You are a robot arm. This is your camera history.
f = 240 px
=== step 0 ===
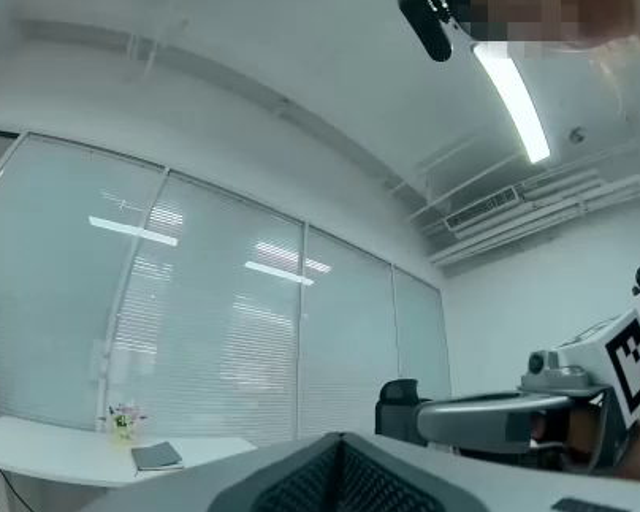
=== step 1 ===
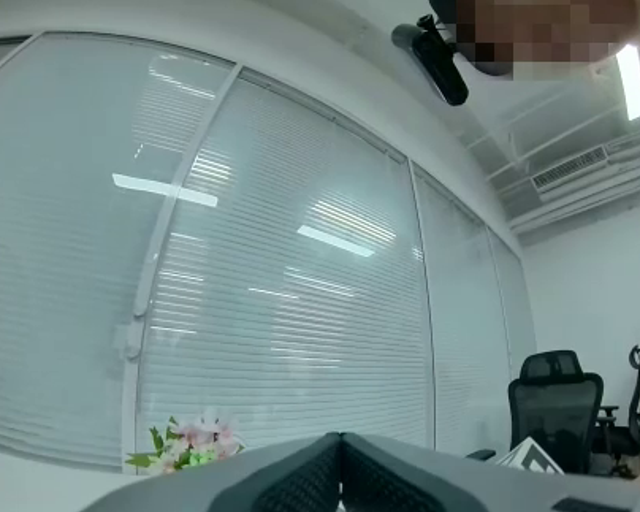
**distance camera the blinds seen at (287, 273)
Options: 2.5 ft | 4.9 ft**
2.5 ft

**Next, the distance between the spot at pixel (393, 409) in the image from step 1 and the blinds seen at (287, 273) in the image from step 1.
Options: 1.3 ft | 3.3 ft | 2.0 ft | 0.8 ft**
2.0 ft

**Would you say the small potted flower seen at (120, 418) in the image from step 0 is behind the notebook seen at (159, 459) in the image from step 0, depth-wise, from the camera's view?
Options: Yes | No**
Yes

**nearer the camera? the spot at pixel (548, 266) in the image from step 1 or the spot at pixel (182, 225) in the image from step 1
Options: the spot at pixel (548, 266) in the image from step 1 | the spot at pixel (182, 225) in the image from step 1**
the spot at pixel (182, 225) in the image from step 1

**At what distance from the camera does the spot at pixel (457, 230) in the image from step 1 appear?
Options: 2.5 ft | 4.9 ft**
4.9 ft

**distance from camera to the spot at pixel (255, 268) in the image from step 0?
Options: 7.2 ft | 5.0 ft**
5.0 ft

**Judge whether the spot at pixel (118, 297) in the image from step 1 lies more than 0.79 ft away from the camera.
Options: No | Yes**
Yes

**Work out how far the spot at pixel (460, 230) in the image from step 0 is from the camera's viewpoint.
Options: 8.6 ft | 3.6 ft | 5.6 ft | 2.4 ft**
8.6 ft

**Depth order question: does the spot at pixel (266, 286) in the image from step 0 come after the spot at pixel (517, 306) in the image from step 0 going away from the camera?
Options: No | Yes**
No

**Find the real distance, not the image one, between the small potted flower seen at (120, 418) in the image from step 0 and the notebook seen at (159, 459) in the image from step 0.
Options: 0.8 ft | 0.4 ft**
0.8 ft

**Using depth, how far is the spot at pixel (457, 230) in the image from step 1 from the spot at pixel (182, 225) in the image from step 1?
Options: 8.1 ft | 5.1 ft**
5.1 ft

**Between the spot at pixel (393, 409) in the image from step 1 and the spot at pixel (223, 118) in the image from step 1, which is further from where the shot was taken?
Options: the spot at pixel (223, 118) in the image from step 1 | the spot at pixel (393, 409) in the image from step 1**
the spot at pixel (223, 118) in the image from step 1

